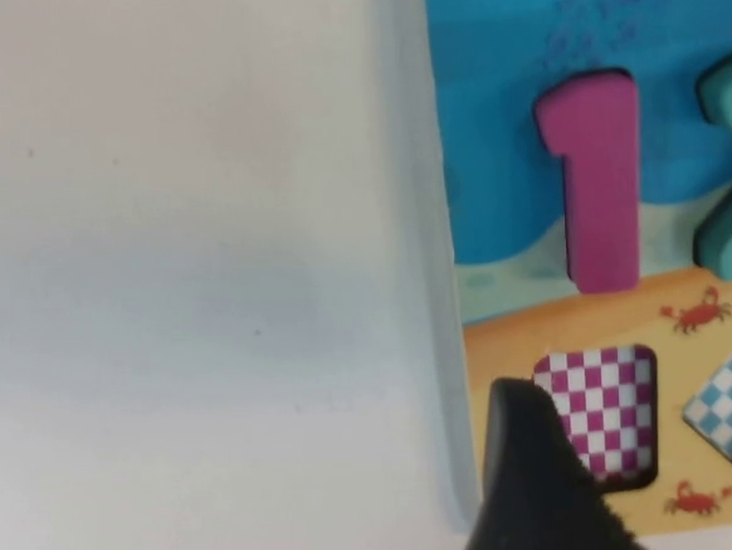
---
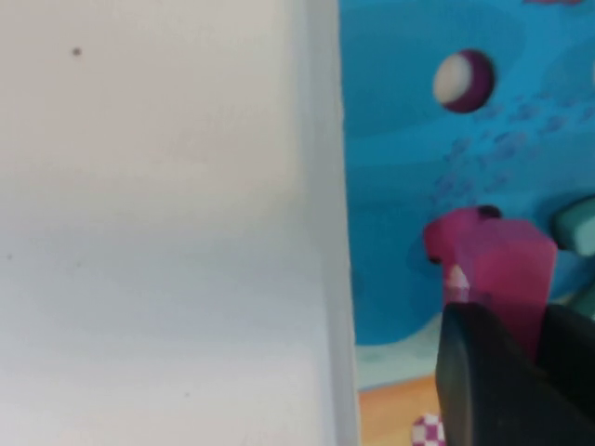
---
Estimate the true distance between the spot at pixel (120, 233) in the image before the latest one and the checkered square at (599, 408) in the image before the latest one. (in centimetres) Taking depth into account, the spot at pixel (120, 233) in the image before the latest one and the checkered square at (599, 408) in the image before the latest one are 10.3 centimeters apart.
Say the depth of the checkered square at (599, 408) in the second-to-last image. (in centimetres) From where the picture was taken, the checkered square at (599, 408) in the second-to-last image is about 16.0 centimeters away.
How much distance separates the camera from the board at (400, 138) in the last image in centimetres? The camera is separated from the board at (400, 138) in the last image by 11.7 centimeters.
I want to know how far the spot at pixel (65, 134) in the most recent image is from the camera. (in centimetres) The camera sees the spot at pixel (65, 134) in the most recent image at a depth of 11.8 centimeters.
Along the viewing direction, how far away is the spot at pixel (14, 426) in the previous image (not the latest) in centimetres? The spot at pixel (14, 426) in the previous image (not the latest) is at a depth of 16.2 centimeters.
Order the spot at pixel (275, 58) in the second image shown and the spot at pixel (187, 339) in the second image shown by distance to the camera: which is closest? When the spot at pixel (275, 58) in the second image shown and the spot at pixel (187, 339) in the second image shown are compared by distance to the camera, the closer is the spot at pixel (275, 58) in the second image shown.
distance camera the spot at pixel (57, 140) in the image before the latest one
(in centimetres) In camera coordinates, the spot at pixel (57, 140) in the image before the latest one has a depth of 14.2 centimeters.
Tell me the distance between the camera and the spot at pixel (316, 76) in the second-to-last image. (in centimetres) In camera coordinates, the spot at pixel (316, 76) in the second-to-last image has a depth of 13.8 centimeters.
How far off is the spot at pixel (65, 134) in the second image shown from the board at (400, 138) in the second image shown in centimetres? Measured in 3D, the distance from the board at (400, 138) in the second image shown to the spot at pixel (65, 134) in the second image shown is 6.9 centimeters.
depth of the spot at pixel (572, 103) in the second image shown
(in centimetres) The depth at the spot at pixel (572, 103) in the second image shown is 11.5 centimeters.
